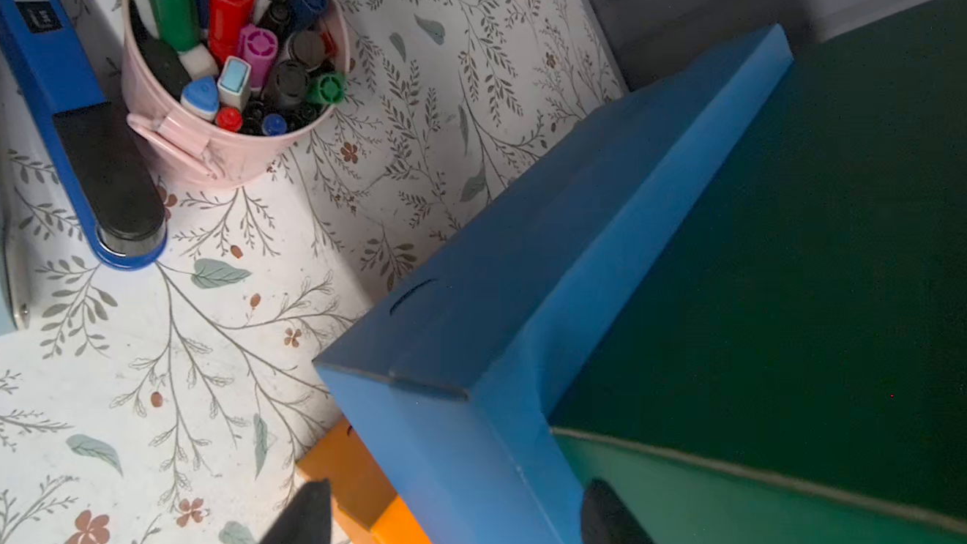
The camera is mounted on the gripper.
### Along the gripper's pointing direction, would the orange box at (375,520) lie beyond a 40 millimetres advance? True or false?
True

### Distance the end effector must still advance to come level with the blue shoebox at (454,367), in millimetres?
38 millimetres

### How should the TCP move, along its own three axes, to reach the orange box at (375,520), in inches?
Left: 1.3 inches, down: 4.8 inches and forward: 3.1 inches

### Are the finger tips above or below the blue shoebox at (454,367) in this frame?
Below

